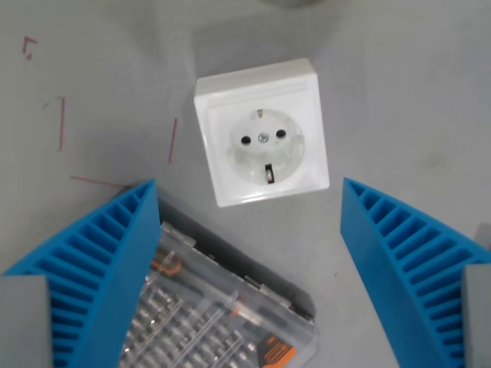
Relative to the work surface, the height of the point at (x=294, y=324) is 0.019 m.
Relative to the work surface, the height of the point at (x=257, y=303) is 0.018 m.
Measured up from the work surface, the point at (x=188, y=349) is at 0.022 m.
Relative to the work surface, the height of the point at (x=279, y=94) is 0.049 m.
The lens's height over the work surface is 0.273 m.
